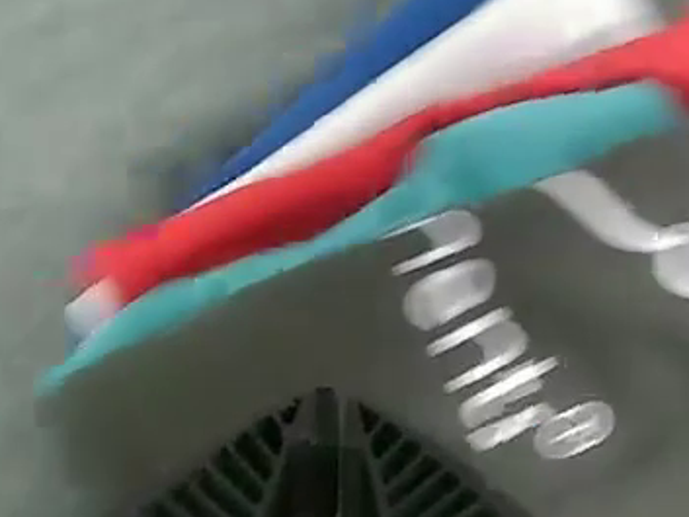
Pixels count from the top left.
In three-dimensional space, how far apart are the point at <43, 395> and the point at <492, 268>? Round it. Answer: 0.13m
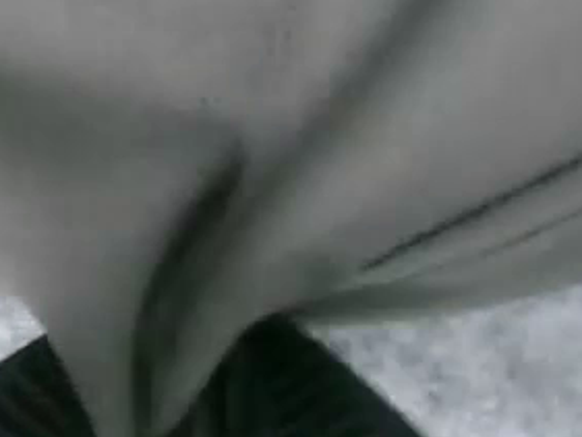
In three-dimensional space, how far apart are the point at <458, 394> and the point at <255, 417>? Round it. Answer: 0.03m
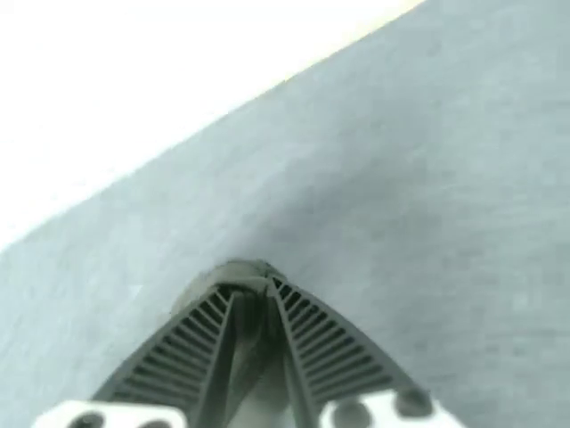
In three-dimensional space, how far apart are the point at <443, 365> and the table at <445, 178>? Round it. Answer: 0.14m
